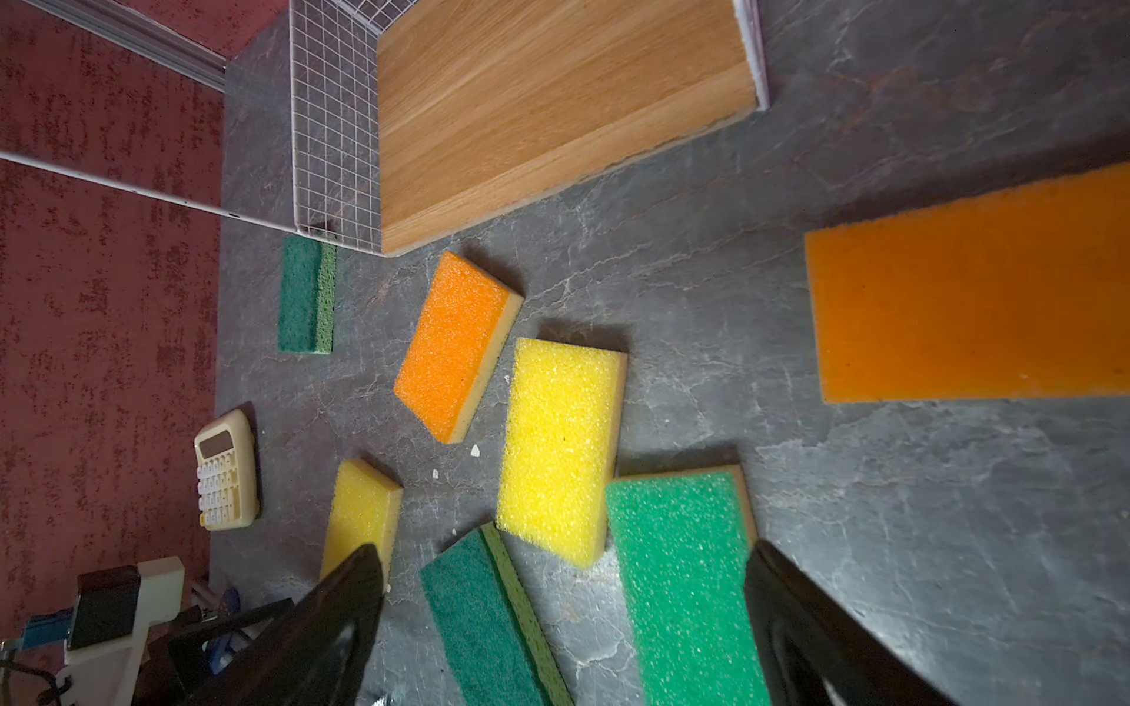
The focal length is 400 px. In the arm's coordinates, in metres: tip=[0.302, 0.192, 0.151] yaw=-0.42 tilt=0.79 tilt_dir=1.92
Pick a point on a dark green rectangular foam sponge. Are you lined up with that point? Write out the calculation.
Dark green rectangular foam sponge: pixel (308, 256)
Spot straight below the gripper: (699, 465)
Offset right in the picture ≈ -0.371 m
Offset up in the picture ≈ 0.152 m
Picture right, in the arm's axes = (cos(yaw), sin(yaw)) = (cos(-0.42), sin(-0.42)) = (0.913, -0.408)
Picture up, in the arm's axes = (-sin(yaw), cos(yaw)) = (0.408, 0.913)
Move = offset right * picture right + offset up * picture up = -0.371 * (0.913, -0.408) + 0.152 * (0.408, 0.913) = (-0.277, 0.290) m
New position = tip + move = (0.302, 0.192) + (-0.277, 0.290) = (0.025, 0.482) m
Length of the move = sqrt((-0.277)^2 + 0.290^2) = 0.401 m
Lined up (within 0.02 m)? 0.401 >= 0.02, so no
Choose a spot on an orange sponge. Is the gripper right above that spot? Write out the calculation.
Orange sponge: pixel (468, 312)
Spot straight below the gripper: (699, 465)
Offset right in the picture ≈ -0.150 m
Offset up in the picture ≈ 0.082 m
Picture right, in the arm's axes = (cos(yaw), sin(yaw)) = (cos(-0.42), sin(-0.42)) = (0.913, -0.408)
Picture up, in the arm's axes = (-sin(yaw), cos(yaw)) = (0.408, 0.913)
Move = offset right * picture right + offset up * picture up = -0.150 * (0.913, -0.408) + 0.082 * (0.408, 0.913) = (-0.103, 0.136) m
New position = tip + move = (0.302, 0.192) + (-0.103, 0.136) = (0.199, 0.328) m
Length of the move = sqrt((-0.103)^2 + 0.136^2) = 0.171 m
Lined up (within 0.02 m)? 0.171 >= 0.02, so no
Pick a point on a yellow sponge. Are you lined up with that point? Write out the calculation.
Yellow sponge: pixel (567, 390)
Spot straight below the gripper: (699, 465)
Offset right in the picture ≈ -0.070 m
Offset up in the picture ≈ 0.033 m
Picture right, in the arm's axes = (cos(yaw), sin(yaw)) = (cos(-0.42), sin(-0.42)) = (0.913, -0.408)
Picture up, in the arm's axes = (-sin(yaw), cos(yaw)) = (0.408, 0.913)
Move = offset right * picture right + offset up * picture up = -0.070 * (0.913, -0.408) + 0.033 * (0.408, 0.913) = (-0.050, 0.059) m
New position = tip + move = (0.302, 0.192) + (-0.050, 0.059) = (0.252, 0.251) m
Length of the move = sqrt((-0.050)^2 + 0.059^2) = 0.077 m
Lined up (within 0.02 m)? 0.077 >= 0.02, so no
